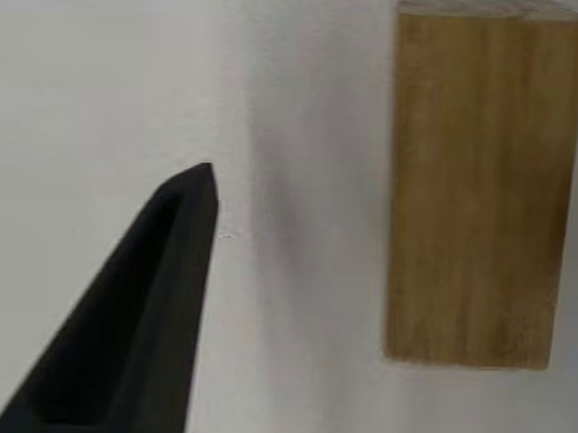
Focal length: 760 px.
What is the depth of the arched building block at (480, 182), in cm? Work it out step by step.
True size ~ 2.8 cm
Edge pixels: (391, 178), (570, 187)
Size in pixels = sqrt((570 - 391)**2 + (187 - 178)**2) = 179 px
Depth = focal length * true size / size in pixels = 760 * 2.8 / 179 = 11.9 cm
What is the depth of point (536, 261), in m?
0.12
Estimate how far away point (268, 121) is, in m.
0.14
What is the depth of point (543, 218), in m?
0.12
